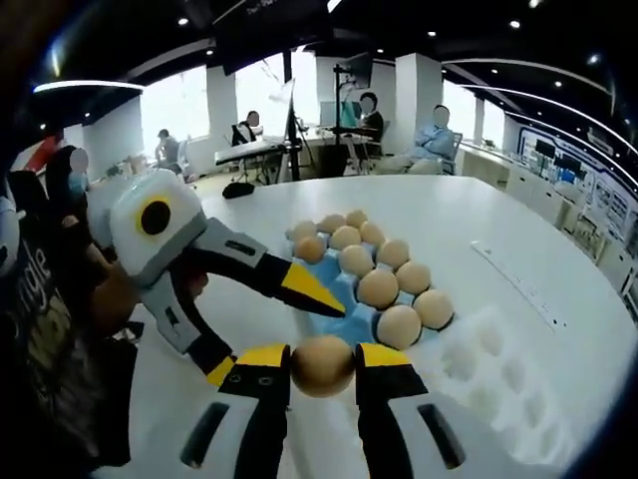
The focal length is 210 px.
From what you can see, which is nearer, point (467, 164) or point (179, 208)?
point (179, 208)

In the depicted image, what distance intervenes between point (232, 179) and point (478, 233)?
395.0 cm

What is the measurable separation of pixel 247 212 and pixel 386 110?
16.255 ft

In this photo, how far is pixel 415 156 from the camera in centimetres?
179.5

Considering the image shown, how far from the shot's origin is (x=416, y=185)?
2.066ft

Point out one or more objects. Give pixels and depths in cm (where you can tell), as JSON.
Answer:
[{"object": "white tray", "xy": [488, 368]}, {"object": "egg tray", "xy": [351, 297], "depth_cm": 21.7}, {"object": "dark shirt", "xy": [40, 299]}]

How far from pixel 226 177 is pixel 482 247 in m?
4.312

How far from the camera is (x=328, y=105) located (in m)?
3.585

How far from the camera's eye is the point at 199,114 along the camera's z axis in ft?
10.592

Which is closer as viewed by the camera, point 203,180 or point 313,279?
point 313,279

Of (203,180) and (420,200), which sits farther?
(203,180)

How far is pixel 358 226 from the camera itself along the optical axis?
0.319 meters

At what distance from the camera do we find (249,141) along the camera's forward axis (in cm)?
215.1

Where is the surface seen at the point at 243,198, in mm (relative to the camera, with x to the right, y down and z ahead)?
(-225, -140, 560)

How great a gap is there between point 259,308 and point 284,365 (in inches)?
6.88

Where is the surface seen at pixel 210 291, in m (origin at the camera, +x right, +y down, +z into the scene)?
(-0.159, 0.064, 0.265)

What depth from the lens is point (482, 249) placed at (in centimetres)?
32.8

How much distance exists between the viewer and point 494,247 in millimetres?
332
